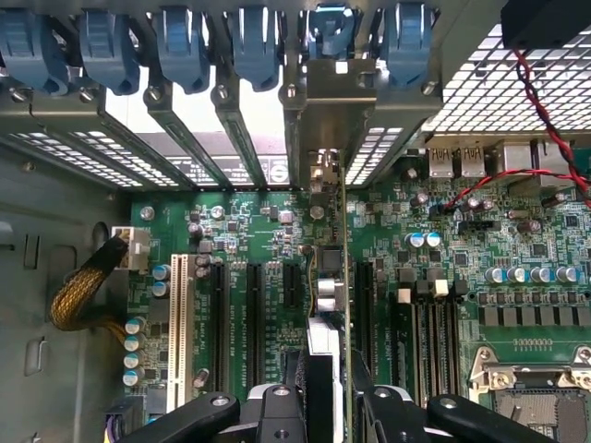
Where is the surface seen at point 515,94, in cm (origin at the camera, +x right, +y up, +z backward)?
(8.7, 5.2, -14.2)

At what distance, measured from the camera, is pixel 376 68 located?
10.5cm

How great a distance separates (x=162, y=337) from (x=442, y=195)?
0.598 feet

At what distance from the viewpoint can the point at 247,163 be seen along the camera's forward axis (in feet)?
0.549

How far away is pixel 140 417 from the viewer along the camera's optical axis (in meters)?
0.197

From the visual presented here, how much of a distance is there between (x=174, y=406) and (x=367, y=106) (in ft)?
0.583

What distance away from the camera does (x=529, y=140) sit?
18.8cm

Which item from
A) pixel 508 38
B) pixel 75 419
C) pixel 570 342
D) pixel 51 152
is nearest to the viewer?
pixel 508 38

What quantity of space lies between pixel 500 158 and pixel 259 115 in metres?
0.141

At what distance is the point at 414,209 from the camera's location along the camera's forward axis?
21.4 cm

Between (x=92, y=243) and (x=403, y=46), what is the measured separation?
0.174 m

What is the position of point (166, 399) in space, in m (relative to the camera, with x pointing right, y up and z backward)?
(-0.070, -0.095, -0.198)

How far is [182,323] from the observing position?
19.6 centimetres

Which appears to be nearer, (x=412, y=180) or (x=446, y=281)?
(x=446, y=281)

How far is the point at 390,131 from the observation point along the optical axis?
12.5 cm

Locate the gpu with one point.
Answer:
(343, 268)

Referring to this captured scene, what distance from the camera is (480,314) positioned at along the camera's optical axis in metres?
0.205
